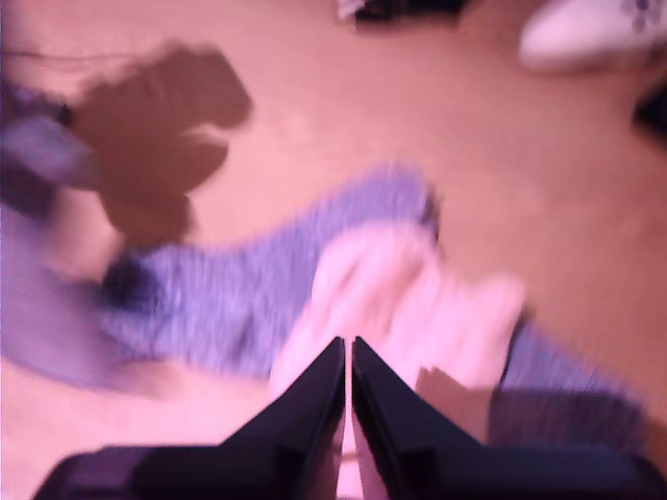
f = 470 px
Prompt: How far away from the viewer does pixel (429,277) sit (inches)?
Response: roughly 9.8 in

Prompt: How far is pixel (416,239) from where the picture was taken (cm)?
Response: roughly 25.5 cm

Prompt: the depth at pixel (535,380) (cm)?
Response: roughly 23.7 cm

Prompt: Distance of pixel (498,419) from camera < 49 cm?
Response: yes

